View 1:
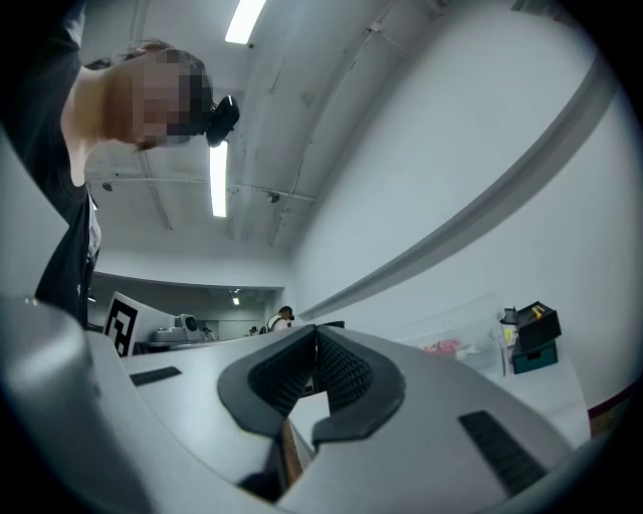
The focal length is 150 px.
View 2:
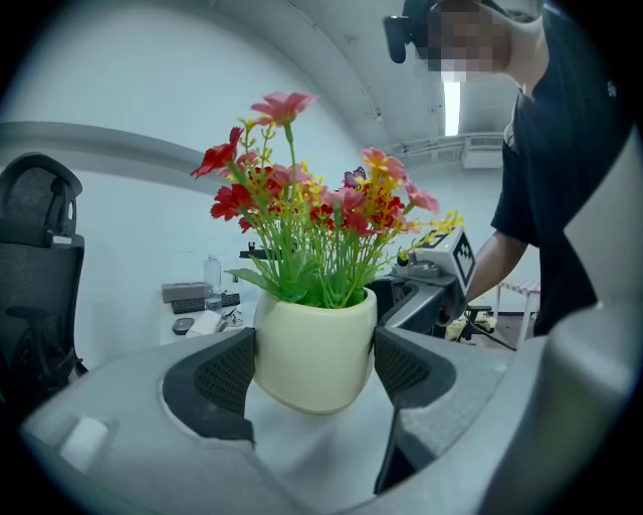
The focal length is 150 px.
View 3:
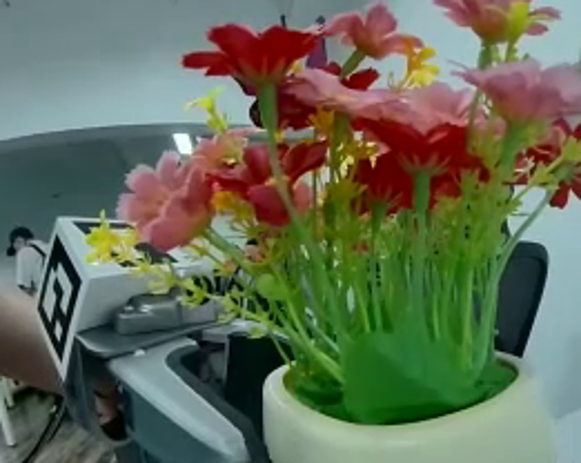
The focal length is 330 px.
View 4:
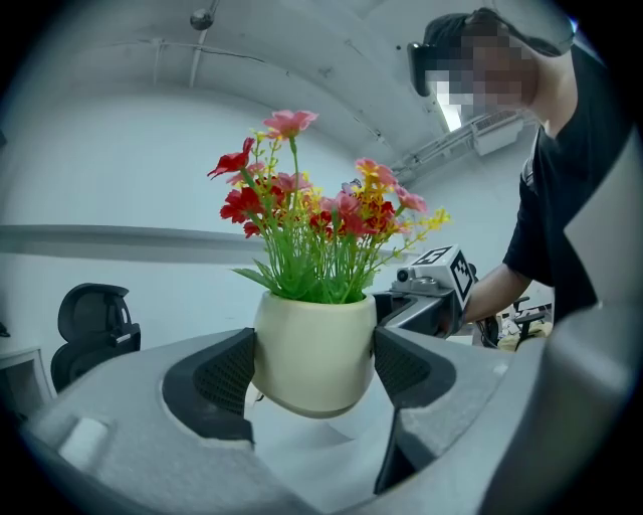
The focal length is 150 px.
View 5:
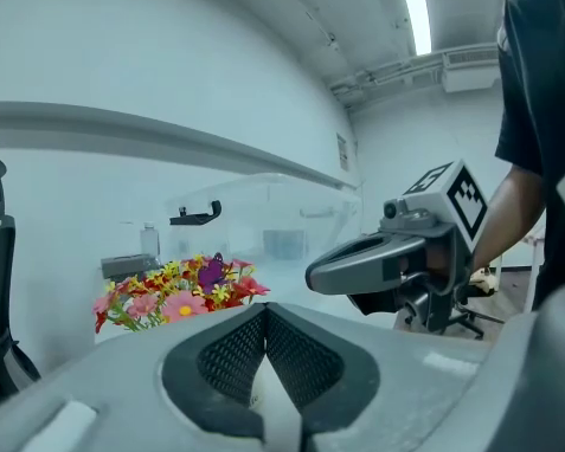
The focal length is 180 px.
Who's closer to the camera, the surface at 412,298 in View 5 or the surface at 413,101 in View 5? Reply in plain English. That's the surface at 412,298 in View 5.
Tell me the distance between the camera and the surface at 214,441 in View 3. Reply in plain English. Its depth is about 0.11 meters.
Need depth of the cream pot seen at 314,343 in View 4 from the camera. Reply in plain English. Looks like 0.07 meters.
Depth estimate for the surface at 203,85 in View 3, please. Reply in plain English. I'd estimate 2.66 meters.
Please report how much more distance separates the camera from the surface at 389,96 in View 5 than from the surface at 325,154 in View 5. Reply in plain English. Estimated 0.44 meters.
